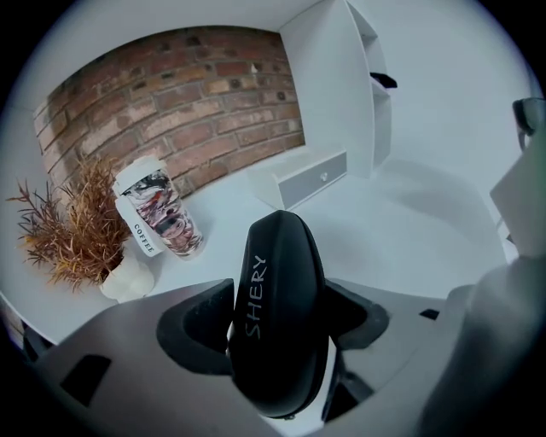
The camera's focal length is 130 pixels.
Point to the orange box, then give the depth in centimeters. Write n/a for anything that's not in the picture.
n/a
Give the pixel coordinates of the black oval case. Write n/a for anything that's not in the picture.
(279,307)
